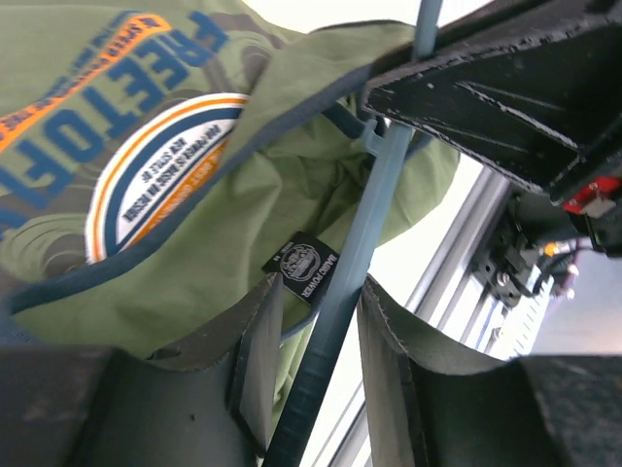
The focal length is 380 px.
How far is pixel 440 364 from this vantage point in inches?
2.65

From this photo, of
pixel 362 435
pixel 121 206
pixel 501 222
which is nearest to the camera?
pixel 121 206

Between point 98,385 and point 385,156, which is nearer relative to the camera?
point 98,385

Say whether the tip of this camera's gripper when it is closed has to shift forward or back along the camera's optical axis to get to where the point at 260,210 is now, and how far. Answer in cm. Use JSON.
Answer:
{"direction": "forward", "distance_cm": 8.4}

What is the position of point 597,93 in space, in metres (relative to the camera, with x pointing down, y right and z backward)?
(-0.045, 0.091, -0.121)

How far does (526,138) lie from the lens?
141 millimetres

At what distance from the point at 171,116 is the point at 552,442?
23.4 centimetres

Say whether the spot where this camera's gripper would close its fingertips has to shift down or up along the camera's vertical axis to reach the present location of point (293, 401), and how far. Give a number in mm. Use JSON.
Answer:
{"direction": "down", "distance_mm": 32}

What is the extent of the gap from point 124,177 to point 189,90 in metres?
0.063

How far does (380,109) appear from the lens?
0.154 m

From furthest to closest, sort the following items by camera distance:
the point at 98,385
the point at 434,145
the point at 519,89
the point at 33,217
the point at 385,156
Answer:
the point at 434,145
the point at 33,217
the point at 385,156
the point at 519,89
the point at 98,385

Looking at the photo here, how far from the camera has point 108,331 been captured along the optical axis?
204 millimetres

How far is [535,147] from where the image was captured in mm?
142

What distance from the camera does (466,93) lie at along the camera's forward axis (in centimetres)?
13.6

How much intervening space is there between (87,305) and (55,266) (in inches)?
1.03

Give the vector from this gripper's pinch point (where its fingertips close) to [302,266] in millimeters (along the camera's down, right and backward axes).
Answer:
(2, -10, -104)

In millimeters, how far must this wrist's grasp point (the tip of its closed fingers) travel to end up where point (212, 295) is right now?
89

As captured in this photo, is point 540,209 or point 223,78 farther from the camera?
point 540,209

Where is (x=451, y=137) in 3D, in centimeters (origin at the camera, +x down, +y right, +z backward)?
(-3.8, 5.4, -15.0)

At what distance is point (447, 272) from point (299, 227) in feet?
0.545

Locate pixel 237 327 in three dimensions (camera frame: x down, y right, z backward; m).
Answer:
(0.023, -0.019, -0.092)

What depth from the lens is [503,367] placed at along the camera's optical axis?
36 millimetres

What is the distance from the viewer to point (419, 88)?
0.141 m

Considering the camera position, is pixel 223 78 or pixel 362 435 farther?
pixel 362 435

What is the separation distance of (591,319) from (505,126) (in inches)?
17.08

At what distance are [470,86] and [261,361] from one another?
11.5cm

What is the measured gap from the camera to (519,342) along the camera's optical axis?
38.6 centimetres
